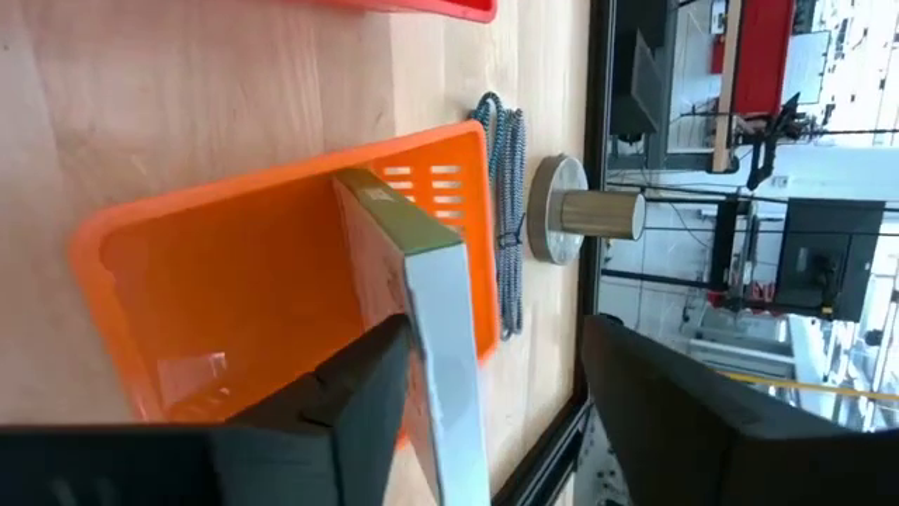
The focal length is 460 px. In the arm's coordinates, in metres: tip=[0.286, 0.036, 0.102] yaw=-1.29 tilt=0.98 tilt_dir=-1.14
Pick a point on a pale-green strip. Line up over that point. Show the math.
Pale-green strip: pixel (427, 309)
Where the gripper would land: (229, 263)
Offset right in the image ≈ -0.013 m (as if seen from straight overhead; perspective puts the point's pixel right of the landing spot)
Offset up in the image ≈ 0.008 m (as if seen from straight overhead; perspective puts the point's pixel below the landing spot)
Image right, in the arm's axes = (cos(yaw), sin(yaw)) = (cos(-1.29), sin(-1.29)) = (0.277, -0.961)
Image up, in the arm's axes = (-sin(yaw), cos(yaw)) = (0.961, 0.277)
Move = offset right × image right + offset up × image up = -0.013 × (0.277, -0.961) + 0.008 × (0.961, 0.277) = (0.004, 0.015) m
Target = tip + move = (0.286, 0.036) + (0.004, 0.015) = (0.290, 0.051) m
Distance to move = √(0.004² + 0.015²) = 0.016 m
Lined up before the move (within 0.02 m)? 0.016 < 0.02, so yes
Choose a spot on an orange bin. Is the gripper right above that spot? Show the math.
Orange bin: pixel (240, 267)
Where the gripper would land: (229, 263)
Offset right in the image ≈ 0.005 m
Offset up in the image ≈ -0.002 m
Image right, in the arm's axes = (cos(yaw), sin(yaw)) = (cos(-1.29), sin(-1.29)) = (0.277, -0.961)
Image up, in the arm's axes = (-sin(yaw), cos(yaw)) = (0.961, 0.277)
Move = offset right × image right + offset up × image up = 0.005 × (0.277, -0.961) + (-0.002) × (0.961, 0.277) = (-0.001, -0.005) m
Target = tip + move = (0.286, 0.036) + (-0.001, -0.005) = (0.285, 0.031) m
Distance to move = √((-0.001)² + (-0.005)²) = 0.005 m
Lined up (within 0.02 m)? 0.005 < 0.02, so yes
